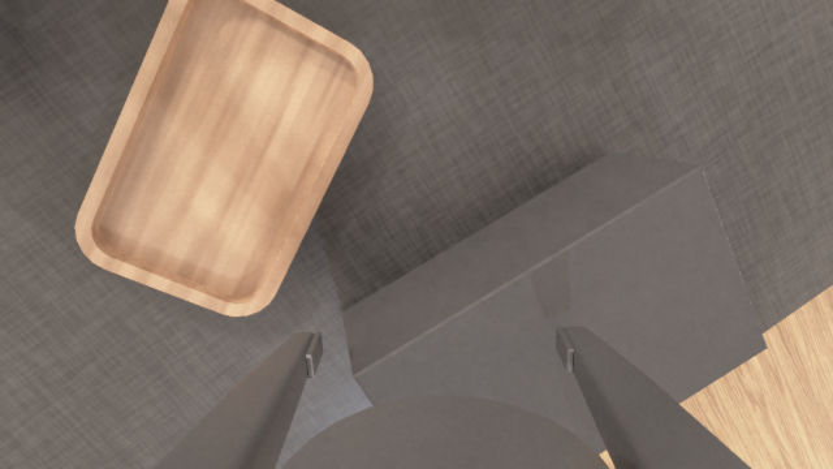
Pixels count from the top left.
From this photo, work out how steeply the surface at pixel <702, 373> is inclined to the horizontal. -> ~0 degrees
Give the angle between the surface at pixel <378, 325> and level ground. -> ~90 degrees
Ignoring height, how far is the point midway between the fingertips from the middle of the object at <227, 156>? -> ~3.2 inches
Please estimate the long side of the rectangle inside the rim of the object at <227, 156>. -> ~3.7 inches
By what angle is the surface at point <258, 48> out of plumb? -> ~90 degrees
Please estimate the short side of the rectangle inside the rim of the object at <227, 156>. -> ~2.3 inches
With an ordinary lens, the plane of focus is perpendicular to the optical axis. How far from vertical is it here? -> ~72 degrees
